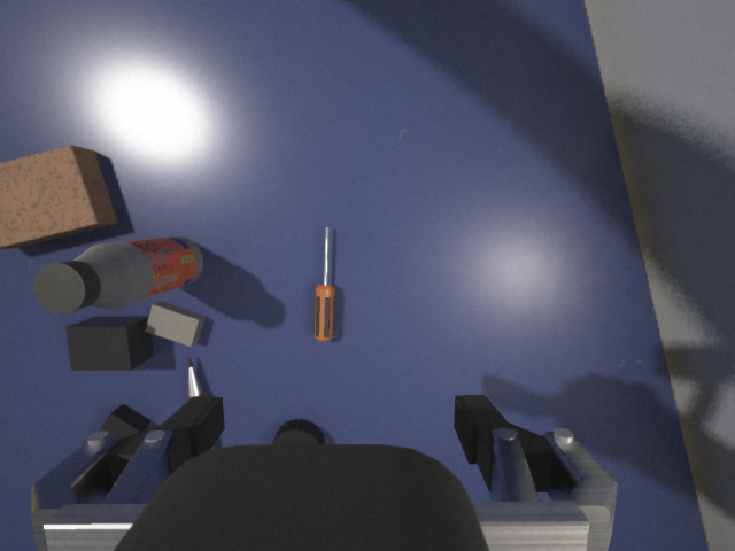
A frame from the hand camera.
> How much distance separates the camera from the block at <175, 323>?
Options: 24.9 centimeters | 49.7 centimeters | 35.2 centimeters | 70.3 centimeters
35.2 centimeters
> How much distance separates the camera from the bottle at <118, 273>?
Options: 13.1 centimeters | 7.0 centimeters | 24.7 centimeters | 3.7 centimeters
24.7 centimeters
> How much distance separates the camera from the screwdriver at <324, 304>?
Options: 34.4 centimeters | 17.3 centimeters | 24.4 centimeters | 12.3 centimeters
34.4 centimeters
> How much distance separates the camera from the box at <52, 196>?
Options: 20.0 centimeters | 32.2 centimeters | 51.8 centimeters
32.2 centimeters
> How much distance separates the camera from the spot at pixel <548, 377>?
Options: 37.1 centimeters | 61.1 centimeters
37.1 centimeters
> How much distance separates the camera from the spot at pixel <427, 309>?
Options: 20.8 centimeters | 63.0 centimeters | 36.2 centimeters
36.2 centimeters
